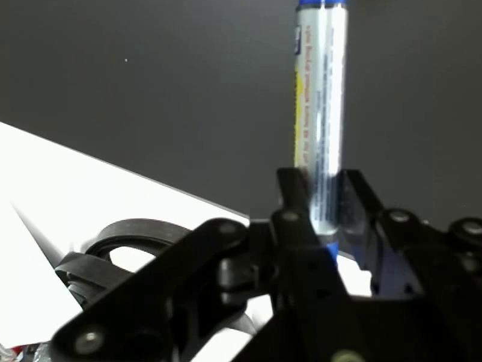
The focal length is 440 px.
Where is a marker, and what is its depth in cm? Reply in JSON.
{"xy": [321, 9], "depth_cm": 15.1}
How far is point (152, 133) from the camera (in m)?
0.416
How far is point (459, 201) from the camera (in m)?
0.400
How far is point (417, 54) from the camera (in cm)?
32.0
